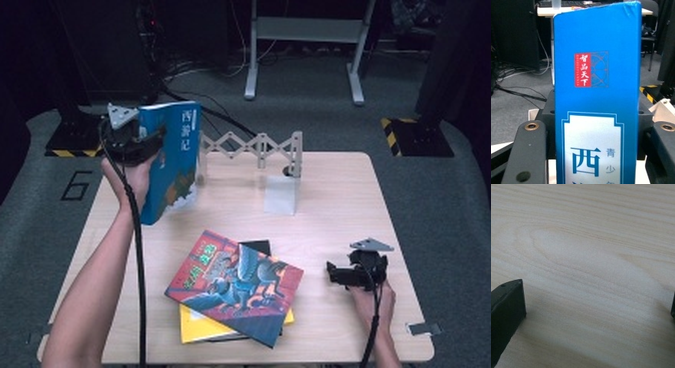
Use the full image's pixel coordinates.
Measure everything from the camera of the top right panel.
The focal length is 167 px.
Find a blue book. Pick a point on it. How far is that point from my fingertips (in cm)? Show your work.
Where the fingertips would meet: at (590, 101), depth ≈ 11.2 cm
Blue book: at (596, 95), depth ≈ 6.8 cm
Forward = object depth - fingertip depth = 6.8 - 11.2 = -4.4 cm
Right of the fingertips ≈ -0.2 cm
Down from the fingertips ≈ -0.5 cm
Total distance = sqrt(forward^2 + right^2 + down^2) = sqrt((-4.4)^2 + (-0.2)^2 + (-0.5)^2) = 4.4 cm
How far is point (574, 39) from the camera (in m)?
0.067
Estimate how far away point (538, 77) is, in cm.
186.7
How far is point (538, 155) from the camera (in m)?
0.057
